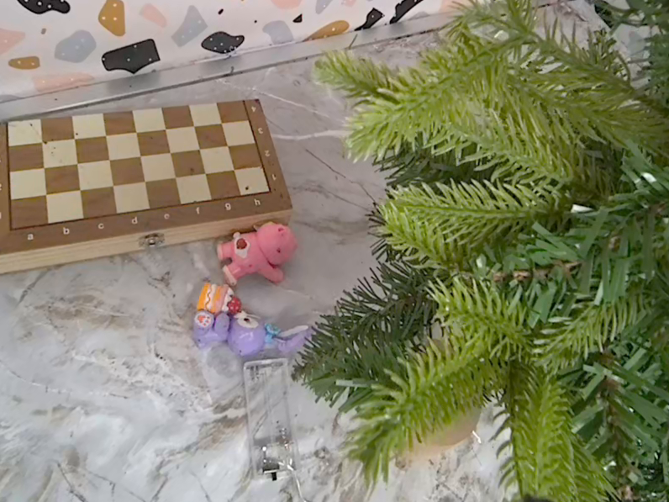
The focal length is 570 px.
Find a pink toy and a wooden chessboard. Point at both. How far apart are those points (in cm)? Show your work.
Pink toy: pixel (260, 249), depth: about 46.8 cm
Wooden chessboard: pixel (113, 182), depth: about 46.5 cm
Gap in the image plane: about 13.0 cm
Depth gap = 46.8 - 46.5 = 0.3 cm
Total distance = sqrt(gap in the image plane^2 + depth gap^2) = sqrt(13.0^2 + 0.3^2) = 13.0 cm
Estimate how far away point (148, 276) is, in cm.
46.4
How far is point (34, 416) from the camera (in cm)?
39.4
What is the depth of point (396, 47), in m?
0.674
